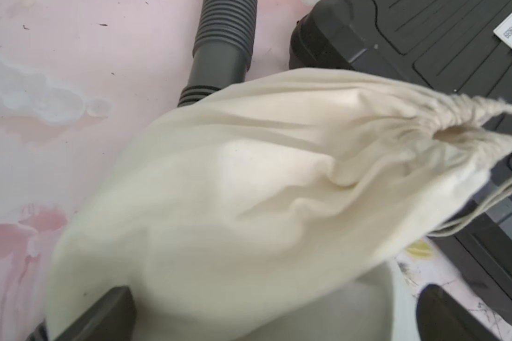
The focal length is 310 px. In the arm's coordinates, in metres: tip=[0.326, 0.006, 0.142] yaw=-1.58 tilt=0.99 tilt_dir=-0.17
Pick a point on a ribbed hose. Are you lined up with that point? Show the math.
Ribbed hose: at (226, 29)
Where the gripper would land, going straight down: (232, 306)
Gap right in the picture ≈ -0.020 m
Gap up in the picture ≈ 0.170 m
Picture right, in the arm's axes = (cos(yaw), sin(yaw)) = (cos(-1.58), sin(-1.58)) = (-0.009, -1.000)
Picture up, in the arm's axes = (-sin(yaw), cos(yaw)) = (1.000, -0.009)
Move = gap right × picture right + gap up × picture up = -0.020 × (-0.009, -1.000) + 0.170 × (1.000, -0.009) = (0.170, 0.018) m
Goal = tip + move = (0.326, 0.006) + (0.170, 0.018) = (0.496, 0.024) m
Length of the move = √(0.170² + 0.018²) = 0.171 m
Lined up (within 0.02 m)? 0.171 ≥ 0.02, so no
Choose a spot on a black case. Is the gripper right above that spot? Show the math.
Black case: at (406, 20)
Where the gripper would land, going straight down: (232, 306)
Gap right in the picture ≈ 0.113 m
Gap up in the picture ≈ 0.178 m
Picture right, in the arm's axes = (cos(yaw), sin(yaw)) = (cos(-1.58), sin(-1.58)) = (-0.009, -1.000)
Picture up, in the arm's axes = (-sin(yaw), cos(yaw)) = (1.000, -0.009)
Move = gap right × picture right + gap up × picture up = 0.113 × (-0.009, -1.000) + 0.178 × (1.000, -0.009) = (0.177, -0.115) m
Goal = tip + move = (0.326, 0.006) + (0.177, -0.115) = (0.503, -0.109) m
Length of the move = √(0.177² + (-0.115)²) = 0.211 m
Lined up (within 0.02 m)? 0.211 ≥ 0.02, so no
